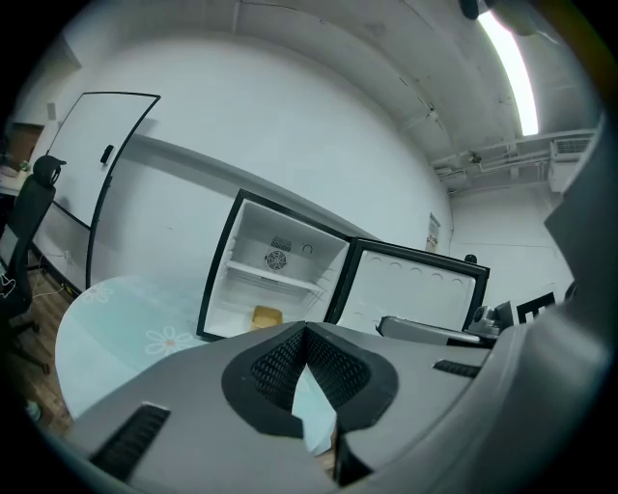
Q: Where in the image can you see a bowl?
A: not in this picture
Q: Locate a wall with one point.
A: (289, 134)
